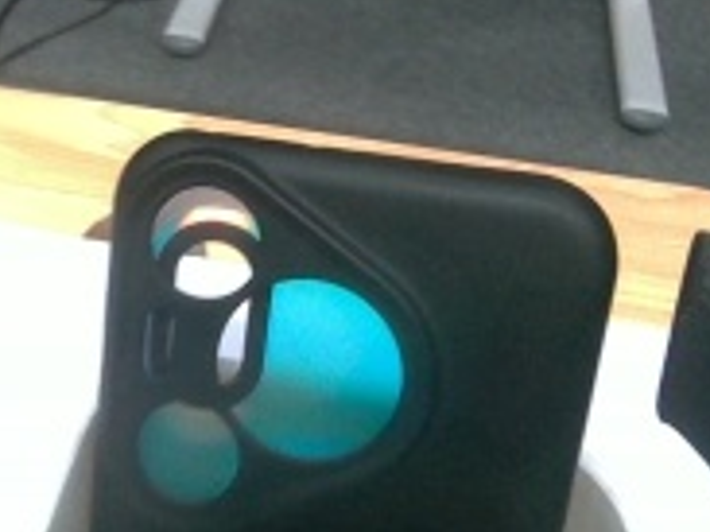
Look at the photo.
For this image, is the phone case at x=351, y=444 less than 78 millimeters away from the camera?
No.

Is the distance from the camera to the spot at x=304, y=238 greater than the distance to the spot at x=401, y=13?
No.

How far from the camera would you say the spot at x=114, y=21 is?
1416 millimeters.

